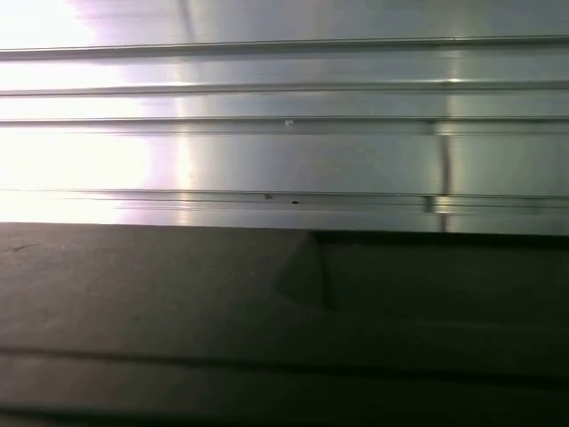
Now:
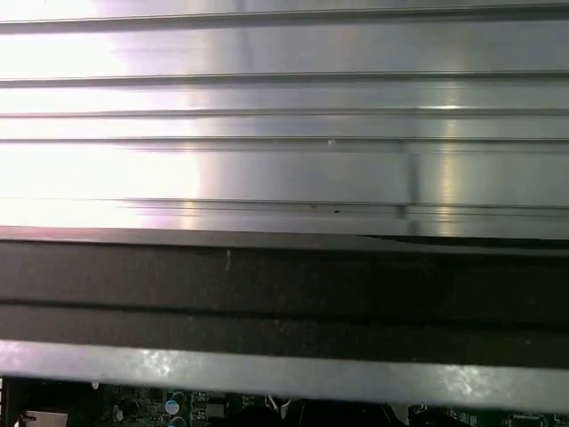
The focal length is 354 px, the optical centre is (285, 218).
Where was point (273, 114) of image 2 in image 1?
[218, 89]
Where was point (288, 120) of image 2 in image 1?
[236, 96]
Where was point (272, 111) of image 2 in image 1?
[217, 86]
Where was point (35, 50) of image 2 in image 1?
out of view
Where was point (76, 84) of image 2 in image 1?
out of view
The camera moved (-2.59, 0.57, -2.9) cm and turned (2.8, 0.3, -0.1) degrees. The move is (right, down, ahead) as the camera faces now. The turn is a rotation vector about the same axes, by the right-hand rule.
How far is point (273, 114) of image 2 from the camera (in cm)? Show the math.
In image 1: (218, 89)
Lens distortion: small
Corrected for the turn = (218, 89) rotated by (-2.8, -0.3, 0.1) degrees = (217, 108)
Shift in x = 217 - 273 = -56 px
Pixels from centre = 217 - 285 = -68 px
Depth = (focal length * move right - pixels from centre * move ahead) / shift = (354 * (-2.59) - (-68) * (-2.9)) / (-56) = (-916.86 - 197.2) / (-56) = -1114.06 / (-56) = 19.9 cm
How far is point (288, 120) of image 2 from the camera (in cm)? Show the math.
In image 1: (236, 96)
Lens distortion: small
Corrected for the turn = (236, 96) rotated by (-2.8, -0.3, 0.1) degrees = (235, 115)
Shift in x = 235 - 288 = -53 px
Pixels from centre = 235 - 285 = -50 px
Depth = (focal length * move right - pixels from centre * move ahead) / shift = (354 * (-2.59) - (-50) * (-2.9)) / (-53) = (-916.86 - 145) / (-53) = -1061.86 / (-53) = 20.0 cm
